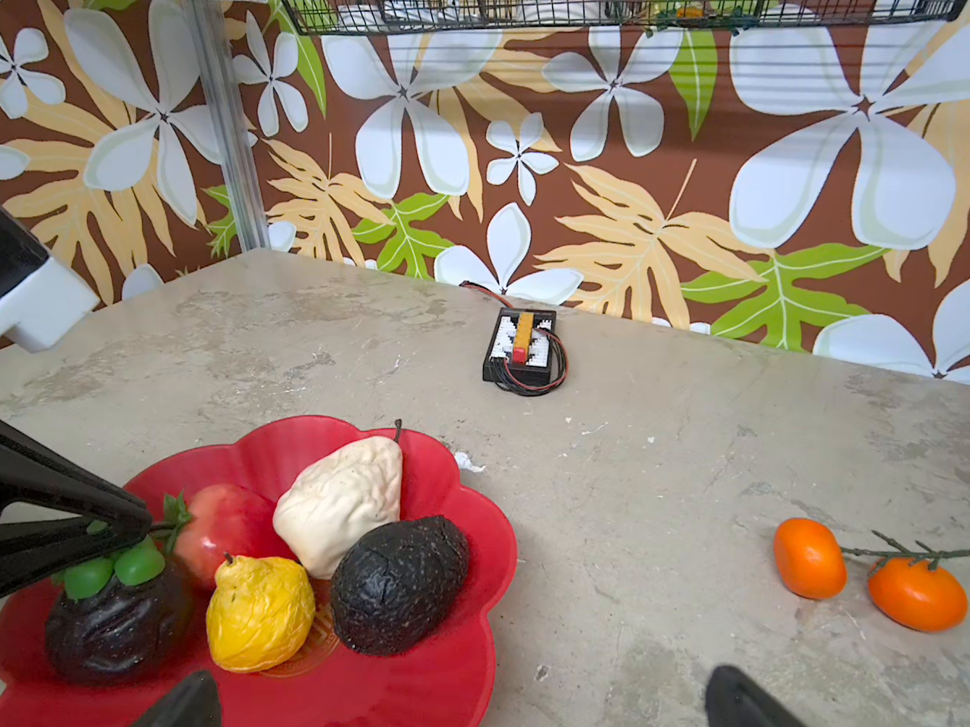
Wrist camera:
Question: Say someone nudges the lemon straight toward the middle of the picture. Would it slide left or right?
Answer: right

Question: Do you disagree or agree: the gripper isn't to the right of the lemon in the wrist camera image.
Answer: disagree

